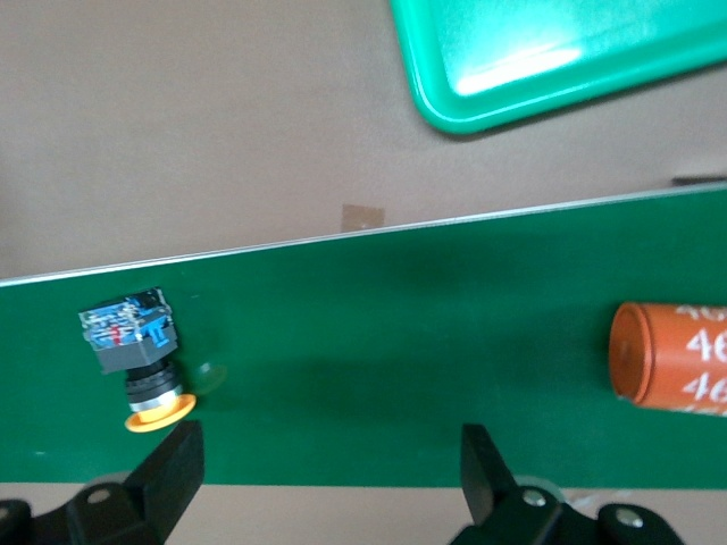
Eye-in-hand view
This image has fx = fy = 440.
- I want to know how far the yellow-capped button near (138,361) is from the orange cylinder near (670,368). Reply in plain English.
- Best guess: 26.0 cm.
- The orange cylinder near (670,368) and the spot at pixel (474,402): which of them is farther from the lens? Reply in plain English.
- I think the spot at pixel (474,402).
- Of the two, the dark-green conveyor belt near (397,342) and the spot at pixel (134,184), which is closest to the camera? Reply in plain English.
- The dark-green conveyor belt near (397,342) is the nearer one.
- which of the spot at pixel (537,320) and the spot at pixel (198,377) does the camera see from farther away
Reply in plain English.
- Farther: the spot at pixel (198,377)
- closer to camera: the yellow-capped button near (138,361) or the spot at pixel (703,434)? Reply in plain English.
- the spot at pixel (703,434)
